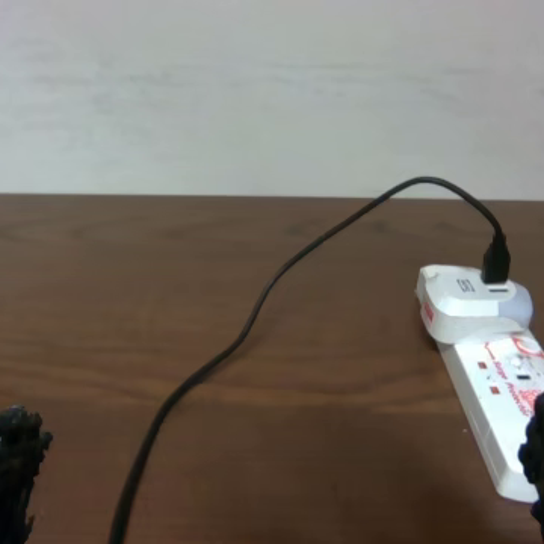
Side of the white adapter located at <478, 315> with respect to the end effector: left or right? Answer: Right, judging by the image.
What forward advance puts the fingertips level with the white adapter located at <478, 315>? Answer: About 0.215 meters.
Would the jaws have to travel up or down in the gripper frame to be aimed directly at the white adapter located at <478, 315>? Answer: It's down.
